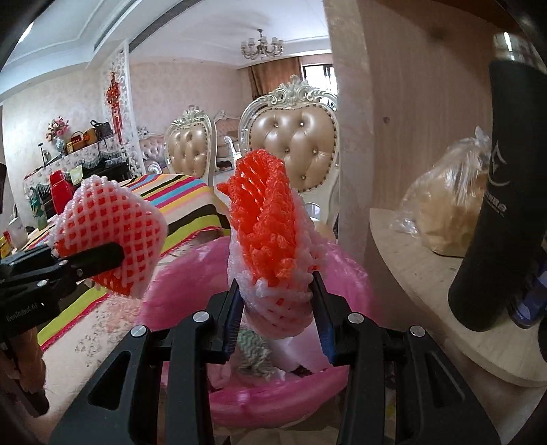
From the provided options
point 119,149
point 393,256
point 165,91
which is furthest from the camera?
point 165,91

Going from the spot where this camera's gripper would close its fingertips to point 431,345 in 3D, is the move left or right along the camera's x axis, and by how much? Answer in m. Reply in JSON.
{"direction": "right", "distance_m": 0.055}

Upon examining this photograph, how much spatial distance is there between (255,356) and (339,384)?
0.151 meters

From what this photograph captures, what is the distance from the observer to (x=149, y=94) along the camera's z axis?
105.83 inches

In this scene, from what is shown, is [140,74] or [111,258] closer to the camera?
[111,258]

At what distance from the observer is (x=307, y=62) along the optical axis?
13.189ft

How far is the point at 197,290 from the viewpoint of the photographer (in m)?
0.237

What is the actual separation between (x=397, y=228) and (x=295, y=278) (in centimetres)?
21.0

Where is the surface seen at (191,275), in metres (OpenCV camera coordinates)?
(-0.102, 0.059, 0.237)

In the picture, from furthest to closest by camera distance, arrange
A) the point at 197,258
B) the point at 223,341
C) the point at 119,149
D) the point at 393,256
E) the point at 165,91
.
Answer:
the point at 165,91
the point at 119,149
the point at 197,258
the point at 393,256
the point at 223,341

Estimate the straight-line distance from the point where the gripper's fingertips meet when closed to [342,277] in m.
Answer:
0.110

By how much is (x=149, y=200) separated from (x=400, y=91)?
0.668 meters

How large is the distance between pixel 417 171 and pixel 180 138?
57.35 inches

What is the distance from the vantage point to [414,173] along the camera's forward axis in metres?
0.242

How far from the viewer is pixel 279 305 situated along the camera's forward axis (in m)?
0.093

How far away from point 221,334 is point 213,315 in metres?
0.013

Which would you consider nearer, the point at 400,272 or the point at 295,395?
the point at 295,395

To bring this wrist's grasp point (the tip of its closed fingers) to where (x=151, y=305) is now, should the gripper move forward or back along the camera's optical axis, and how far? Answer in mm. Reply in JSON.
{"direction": "forward", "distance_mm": 57}

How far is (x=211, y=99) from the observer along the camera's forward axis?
13.104 feet

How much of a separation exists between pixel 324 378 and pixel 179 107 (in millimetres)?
4459

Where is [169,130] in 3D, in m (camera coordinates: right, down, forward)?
(-0.802, -0.720, 1.324)

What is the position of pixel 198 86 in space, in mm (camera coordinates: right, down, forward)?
(-1670, -2999, 3573)

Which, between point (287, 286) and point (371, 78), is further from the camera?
point (371, 78)

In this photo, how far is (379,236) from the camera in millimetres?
247

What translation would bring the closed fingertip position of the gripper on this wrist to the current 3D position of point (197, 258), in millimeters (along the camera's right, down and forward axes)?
(-98, 3, 117)

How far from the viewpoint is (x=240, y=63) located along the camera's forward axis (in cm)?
409.6

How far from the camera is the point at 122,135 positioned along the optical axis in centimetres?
208.3
